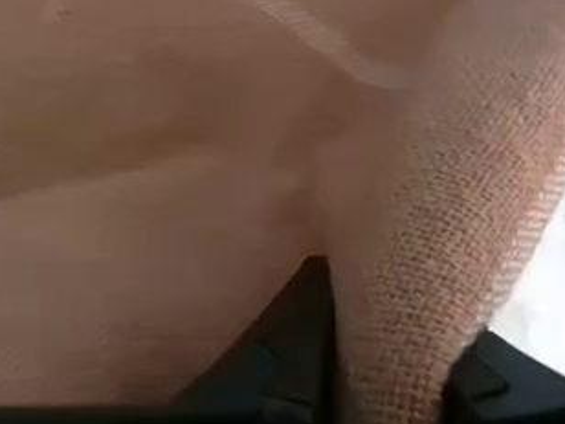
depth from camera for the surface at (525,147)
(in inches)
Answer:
Its depth is about 3.5 in.
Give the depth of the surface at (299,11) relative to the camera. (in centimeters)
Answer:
Its depth is about 16.3 cm.
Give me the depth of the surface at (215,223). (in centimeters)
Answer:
I'd say 13.8 cm.
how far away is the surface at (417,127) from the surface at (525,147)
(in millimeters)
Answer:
Around 17 mm, point to point.
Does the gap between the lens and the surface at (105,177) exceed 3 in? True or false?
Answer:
true
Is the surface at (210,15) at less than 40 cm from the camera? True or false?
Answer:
true
